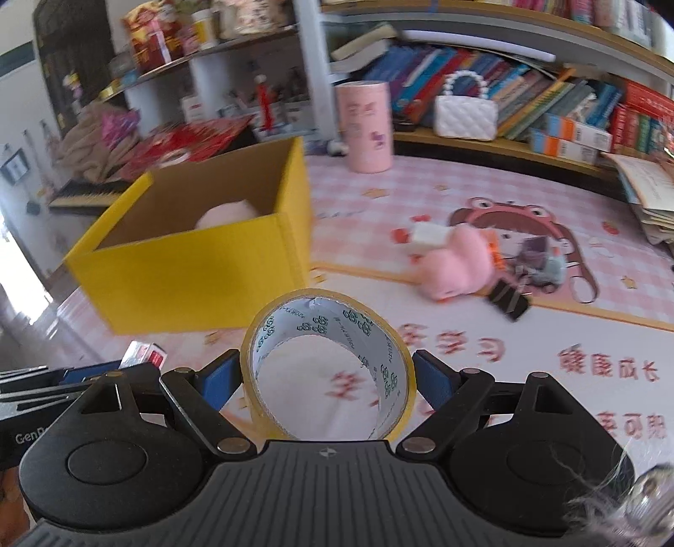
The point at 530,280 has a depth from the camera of 29.2 centimetres.
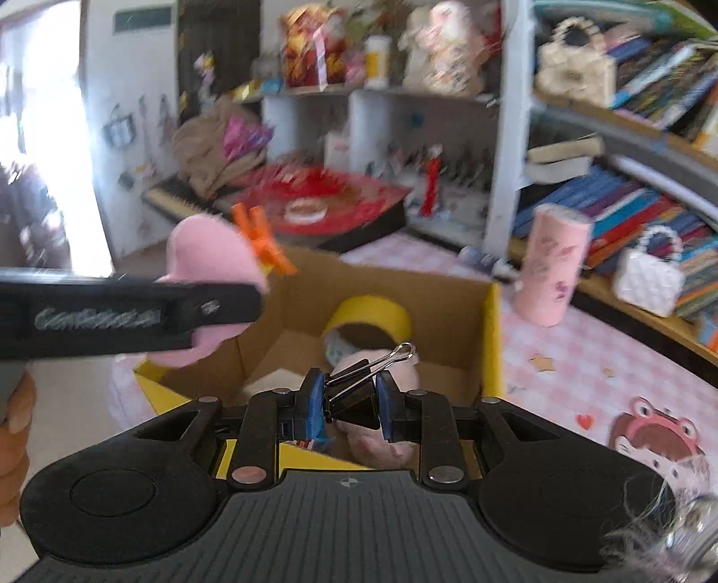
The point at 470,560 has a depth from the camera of 3.5 centimetres.
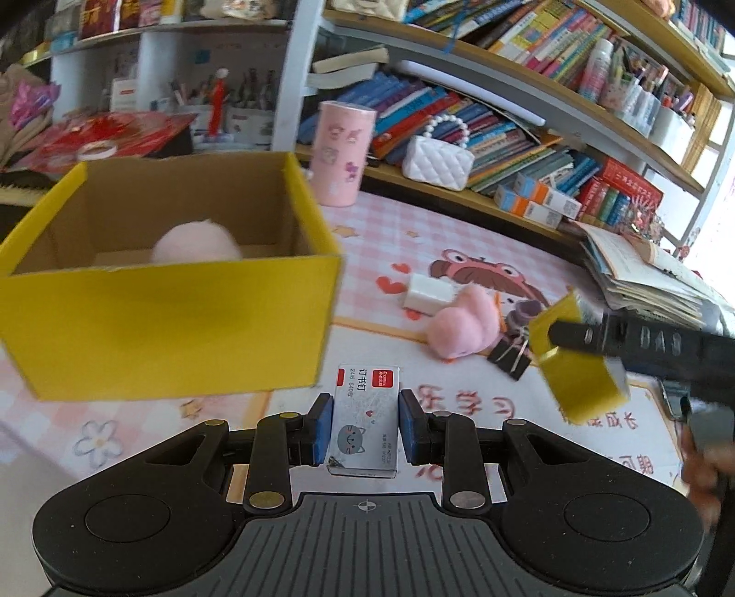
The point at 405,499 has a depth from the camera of 6.1 centimetres.
